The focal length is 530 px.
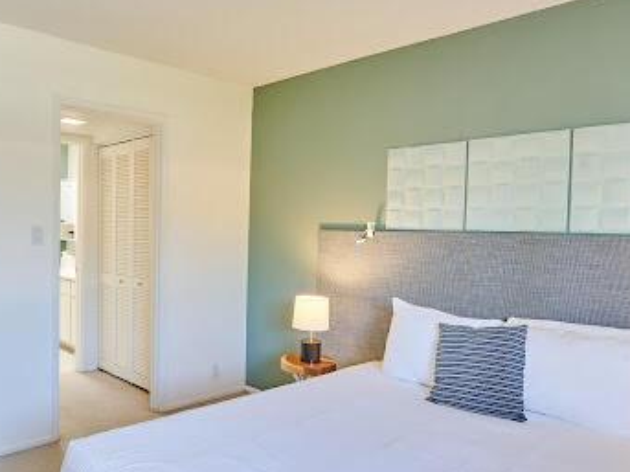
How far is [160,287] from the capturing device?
3.69 m

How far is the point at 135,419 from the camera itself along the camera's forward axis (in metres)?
3.59

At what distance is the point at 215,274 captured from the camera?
4.06 meters

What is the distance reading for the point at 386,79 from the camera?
3.47 m

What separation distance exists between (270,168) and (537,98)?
1949mm

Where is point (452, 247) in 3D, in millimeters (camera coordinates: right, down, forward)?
(749, 60, 3093)

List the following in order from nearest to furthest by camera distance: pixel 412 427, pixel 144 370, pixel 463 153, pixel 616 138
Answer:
pixel 412 427
pixel 616 138
pixel 463 153
pixel 144 370

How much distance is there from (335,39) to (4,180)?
210 centimetres

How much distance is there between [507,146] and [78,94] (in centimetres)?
251

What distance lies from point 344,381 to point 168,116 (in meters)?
2.16

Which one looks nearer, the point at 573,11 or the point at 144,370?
the point at 573,11

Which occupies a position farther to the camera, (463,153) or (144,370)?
(144,370)

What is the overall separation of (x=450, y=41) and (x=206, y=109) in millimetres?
1773

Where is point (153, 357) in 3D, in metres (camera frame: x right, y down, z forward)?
(-1.18, 0.88, 3.75)

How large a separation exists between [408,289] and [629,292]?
109 centimetres

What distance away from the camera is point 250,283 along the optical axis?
428cm

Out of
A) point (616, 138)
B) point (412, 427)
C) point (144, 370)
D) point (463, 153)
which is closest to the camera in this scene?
point (412, 427)

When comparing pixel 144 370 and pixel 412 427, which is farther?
pixel 144 370

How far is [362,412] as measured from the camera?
2.37 m

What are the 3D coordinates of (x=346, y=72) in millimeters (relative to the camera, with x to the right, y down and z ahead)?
(194, -1119, 3687)

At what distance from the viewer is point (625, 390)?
2315 millimetres

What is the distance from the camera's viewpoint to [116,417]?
358 cm

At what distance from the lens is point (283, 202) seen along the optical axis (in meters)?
4.04
